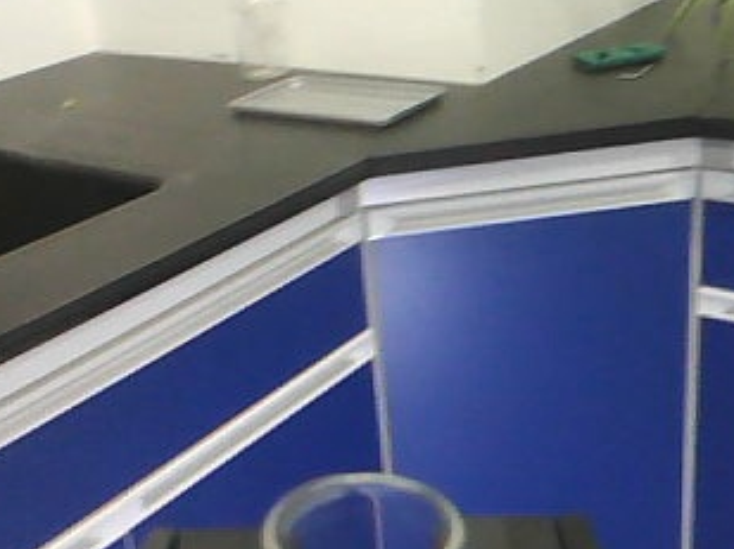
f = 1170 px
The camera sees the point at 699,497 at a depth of 1494mm.
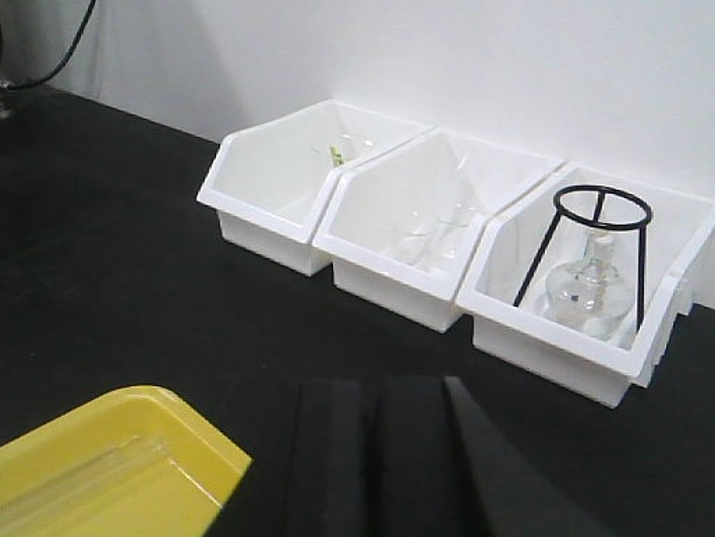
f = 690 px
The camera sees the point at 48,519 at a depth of 457mm.
